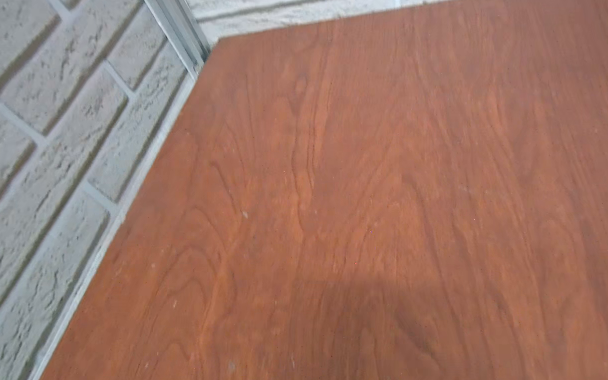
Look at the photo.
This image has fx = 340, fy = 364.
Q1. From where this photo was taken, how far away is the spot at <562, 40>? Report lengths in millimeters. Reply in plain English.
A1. 304 mm from the camera.

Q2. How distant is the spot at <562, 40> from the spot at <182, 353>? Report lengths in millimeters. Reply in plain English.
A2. Best guess: 414 mm.

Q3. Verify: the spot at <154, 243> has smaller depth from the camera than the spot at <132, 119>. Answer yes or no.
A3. Yes

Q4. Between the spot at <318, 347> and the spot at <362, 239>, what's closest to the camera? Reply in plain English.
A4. The spot at <318, 347>, it seems.

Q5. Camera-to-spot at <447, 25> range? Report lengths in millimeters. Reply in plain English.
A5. 371 mm, roughly.

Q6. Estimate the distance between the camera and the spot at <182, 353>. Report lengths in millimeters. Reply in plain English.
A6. 239 mm from the camera.

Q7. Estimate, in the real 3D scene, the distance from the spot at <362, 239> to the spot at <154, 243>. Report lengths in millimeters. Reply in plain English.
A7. Straight line: 185 mm.

